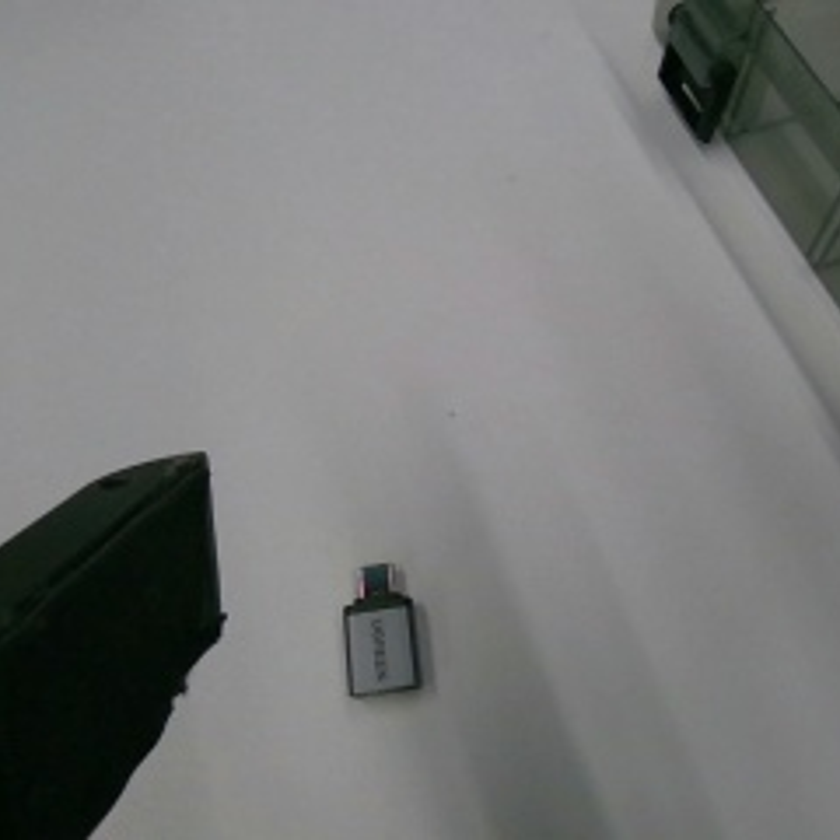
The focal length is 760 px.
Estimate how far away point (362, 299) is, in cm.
19.7
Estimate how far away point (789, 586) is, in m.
0.165
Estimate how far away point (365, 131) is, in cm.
22.1
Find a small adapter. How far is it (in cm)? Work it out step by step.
Position in the image: (383, 673)
Edge pixels: (376, 565), (384, 690)
Span in pixels = sqrt((384 - 376)**2 + (690 - 565)**2) = 125 px
Real span ~ 2.6 cm
Distance from the camera = focal length * real span / span in pixels = 760 * 2.6 / 125 = 15.8 cm
